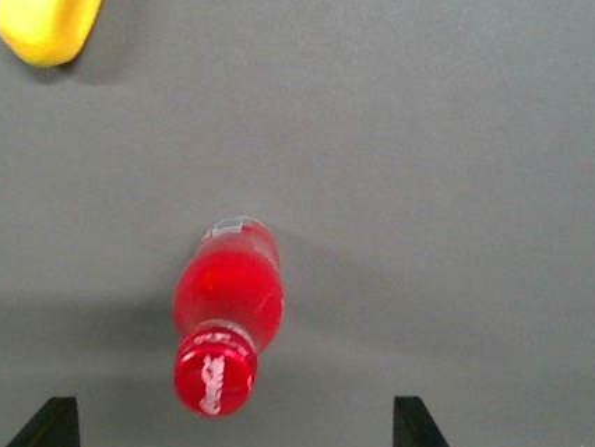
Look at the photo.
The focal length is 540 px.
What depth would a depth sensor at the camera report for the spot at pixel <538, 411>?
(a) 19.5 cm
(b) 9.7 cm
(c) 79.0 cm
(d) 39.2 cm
(d) 39.2 cm
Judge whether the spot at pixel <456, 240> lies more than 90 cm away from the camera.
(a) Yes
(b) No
(b) No
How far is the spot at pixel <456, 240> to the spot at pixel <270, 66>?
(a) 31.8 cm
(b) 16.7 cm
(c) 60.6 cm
(b) 16.7 cm
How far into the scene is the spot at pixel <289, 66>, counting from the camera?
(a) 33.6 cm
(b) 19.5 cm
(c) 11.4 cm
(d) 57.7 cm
(a) 33.6 cm
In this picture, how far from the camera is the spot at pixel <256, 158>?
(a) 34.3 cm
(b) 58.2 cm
(a) 34.3 cm
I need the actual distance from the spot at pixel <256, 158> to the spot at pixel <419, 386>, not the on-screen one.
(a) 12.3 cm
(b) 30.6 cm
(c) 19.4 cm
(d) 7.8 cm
(c) 19.4 cm
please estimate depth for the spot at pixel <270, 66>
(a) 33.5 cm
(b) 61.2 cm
(a) 33.5 cm
